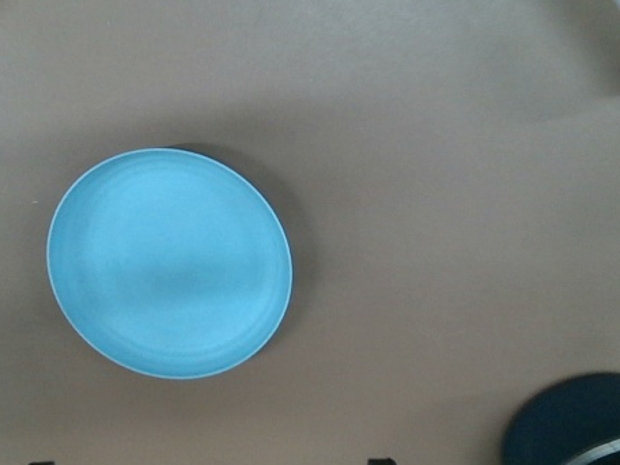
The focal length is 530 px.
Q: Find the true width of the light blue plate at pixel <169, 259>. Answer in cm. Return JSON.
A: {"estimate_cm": 20.0}
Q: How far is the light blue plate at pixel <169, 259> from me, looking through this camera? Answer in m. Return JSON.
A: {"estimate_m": 0.444}
